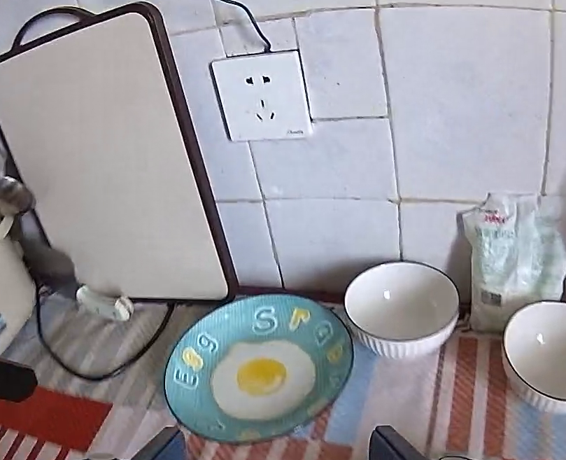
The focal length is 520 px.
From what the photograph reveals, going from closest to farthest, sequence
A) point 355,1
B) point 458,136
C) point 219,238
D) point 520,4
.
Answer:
point 520,4
point 355,1
point 458,136
point 219,238

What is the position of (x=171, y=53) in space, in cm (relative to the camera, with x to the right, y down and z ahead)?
(-10.8, -17.8, 48.7)

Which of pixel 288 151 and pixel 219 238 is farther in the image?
pixel 219 238

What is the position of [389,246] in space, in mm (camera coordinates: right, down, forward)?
(117, 16, 566)

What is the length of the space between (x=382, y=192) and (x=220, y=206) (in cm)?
19.0

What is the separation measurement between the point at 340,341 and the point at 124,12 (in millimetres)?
400

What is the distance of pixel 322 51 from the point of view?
1.509 feet

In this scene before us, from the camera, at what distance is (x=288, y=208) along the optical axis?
0.576 metres

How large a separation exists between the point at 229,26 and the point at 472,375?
414 mm

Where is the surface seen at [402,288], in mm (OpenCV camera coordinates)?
(129, 61, 545)

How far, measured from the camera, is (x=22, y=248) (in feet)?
2.274

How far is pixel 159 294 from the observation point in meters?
0.652

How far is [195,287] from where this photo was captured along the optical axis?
0.627 m

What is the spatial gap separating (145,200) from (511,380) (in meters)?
0.429

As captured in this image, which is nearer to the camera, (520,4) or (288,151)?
(520,4)

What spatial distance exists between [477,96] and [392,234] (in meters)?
0.184

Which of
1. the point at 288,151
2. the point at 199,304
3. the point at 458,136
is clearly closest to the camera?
the point at 458,136

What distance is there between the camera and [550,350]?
44.8cm

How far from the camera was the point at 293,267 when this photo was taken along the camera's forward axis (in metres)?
0.624

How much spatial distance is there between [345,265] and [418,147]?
17.7 cm

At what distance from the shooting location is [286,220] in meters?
0.588

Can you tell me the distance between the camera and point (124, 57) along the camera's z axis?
493 mm

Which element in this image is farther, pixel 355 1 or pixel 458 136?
pixel 458 136
